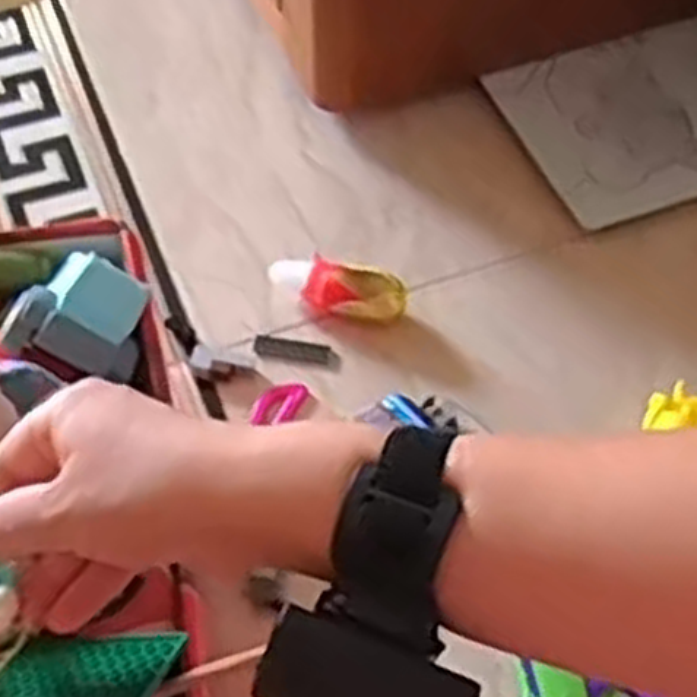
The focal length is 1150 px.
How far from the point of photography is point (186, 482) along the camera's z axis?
389 millimetres

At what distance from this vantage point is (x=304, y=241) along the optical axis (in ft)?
3.269

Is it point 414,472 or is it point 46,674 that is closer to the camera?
point 414,472

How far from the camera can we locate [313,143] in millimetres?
1075

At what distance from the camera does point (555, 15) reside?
125.4cm

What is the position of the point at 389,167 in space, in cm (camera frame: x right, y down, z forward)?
(3.7, -16.5, 103.3)

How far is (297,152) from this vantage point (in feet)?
3.523

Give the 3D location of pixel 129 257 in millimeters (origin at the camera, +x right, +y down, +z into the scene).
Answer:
(-125, -52, 653)

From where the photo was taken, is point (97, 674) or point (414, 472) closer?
point (414, 472)

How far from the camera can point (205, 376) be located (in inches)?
35.94

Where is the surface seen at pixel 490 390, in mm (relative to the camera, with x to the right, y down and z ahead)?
(115, 34, 927)

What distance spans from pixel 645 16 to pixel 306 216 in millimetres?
493

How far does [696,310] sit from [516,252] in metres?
0.159

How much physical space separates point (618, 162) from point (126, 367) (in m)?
0.589

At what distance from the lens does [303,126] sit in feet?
3.590

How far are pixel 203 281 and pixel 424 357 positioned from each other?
20.0 centimetres

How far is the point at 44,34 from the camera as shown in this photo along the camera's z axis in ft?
3.801

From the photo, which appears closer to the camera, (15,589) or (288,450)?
(288,450)

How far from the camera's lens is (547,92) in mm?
1083

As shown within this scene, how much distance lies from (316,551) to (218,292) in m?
0.605

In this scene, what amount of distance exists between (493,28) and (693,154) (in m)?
0.328
